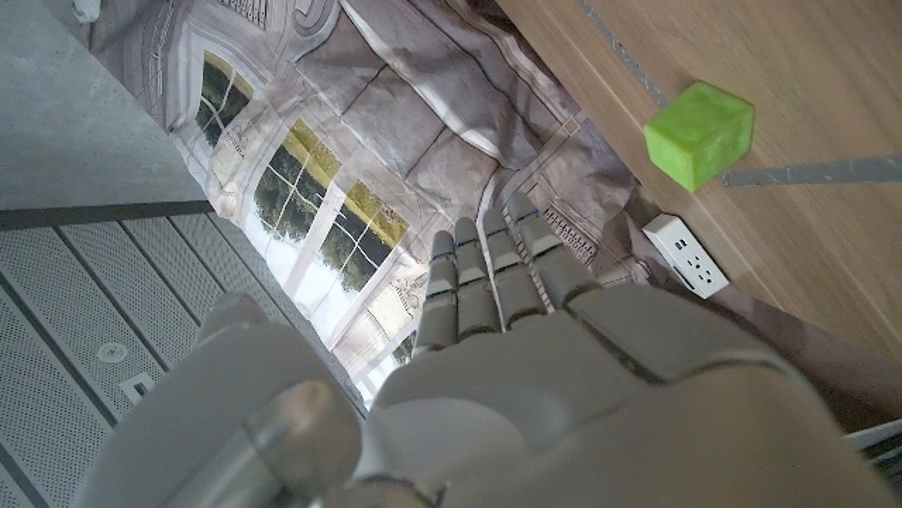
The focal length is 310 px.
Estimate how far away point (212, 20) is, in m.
0.73
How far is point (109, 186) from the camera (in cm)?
129.9
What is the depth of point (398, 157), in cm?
68.9
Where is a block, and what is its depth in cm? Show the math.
Position in the image: (699, 131)
Edges: (675, 101), (729, 164)
Size in the image = √((729 − 675)² + (164 − 101)²) = 83 px
Real size ≈ 7.0 cm
Distance from the camera = focal length × real size ÷ size in the image = 310 × 7.0 ÷ 83 = 26.1 cm
